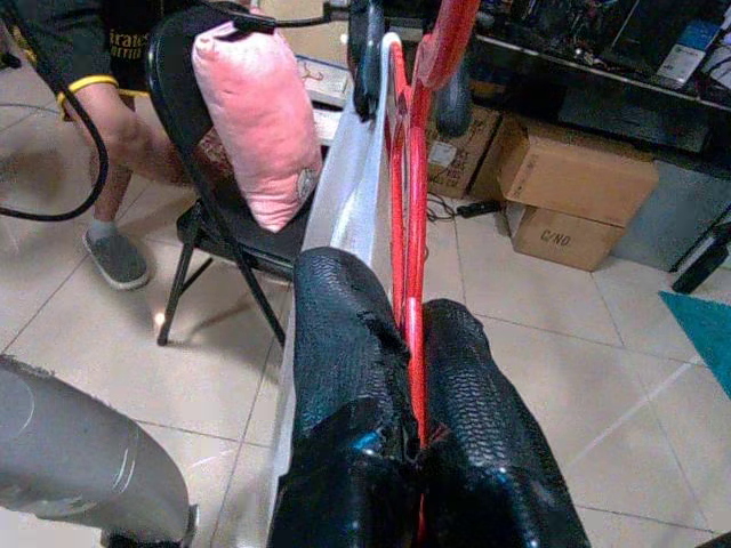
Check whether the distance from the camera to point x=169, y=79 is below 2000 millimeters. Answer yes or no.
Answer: yes
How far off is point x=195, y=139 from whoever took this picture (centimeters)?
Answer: 80.9 centimeters
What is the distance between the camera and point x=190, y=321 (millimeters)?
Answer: 1244 millimeters
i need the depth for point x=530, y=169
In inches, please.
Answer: 63.7 inches
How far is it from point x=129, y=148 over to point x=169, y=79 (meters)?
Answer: 0.172 meters
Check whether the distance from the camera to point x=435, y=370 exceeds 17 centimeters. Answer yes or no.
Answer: no
